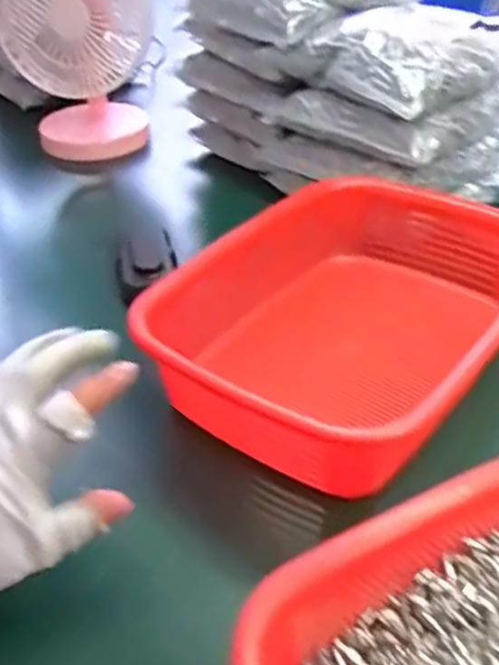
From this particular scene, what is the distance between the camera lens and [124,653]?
15.37 inches

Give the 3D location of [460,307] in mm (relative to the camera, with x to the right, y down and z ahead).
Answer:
(154, -18, 509)

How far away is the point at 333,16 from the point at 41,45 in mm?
378

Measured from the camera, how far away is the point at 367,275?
1.723 ft

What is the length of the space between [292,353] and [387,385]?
7.4cm

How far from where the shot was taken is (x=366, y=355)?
1.698ft

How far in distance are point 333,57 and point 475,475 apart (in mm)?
417

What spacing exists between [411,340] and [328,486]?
15.8 cm

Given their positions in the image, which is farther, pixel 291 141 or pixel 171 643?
pixel 291 141

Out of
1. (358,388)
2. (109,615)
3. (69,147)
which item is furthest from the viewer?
(69,147)

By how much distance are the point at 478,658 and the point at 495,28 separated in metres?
1.166

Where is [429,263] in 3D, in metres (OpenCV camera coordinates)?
(0.159, -0.061, 0.616)

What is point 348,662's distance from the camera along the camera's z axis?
29.8 centimetres

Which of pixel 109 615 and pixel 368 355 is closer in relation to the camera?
pixel 109 615

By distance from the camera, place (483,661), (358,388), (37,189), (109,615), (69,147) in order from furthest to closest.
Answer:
(37,189) > (69,147) > (358,388) > (109,615) > (483,661)

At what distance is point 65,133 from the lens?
915mm

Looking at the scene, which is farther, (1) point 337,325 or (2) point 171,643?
(1) point 337,325

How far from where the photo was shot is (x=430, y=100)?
56.7 cm

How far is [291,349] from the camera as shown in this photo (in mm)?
525

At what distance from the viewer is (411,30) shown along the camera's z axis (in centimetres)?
66.9

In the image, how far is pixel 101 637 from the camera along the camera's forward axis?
1.263 ft

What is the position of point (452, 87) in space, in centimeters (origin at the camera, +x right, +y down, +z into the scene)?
(17.0, -20.5, 58.5)

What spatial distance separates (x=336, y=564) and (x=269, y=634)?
0.042 meters
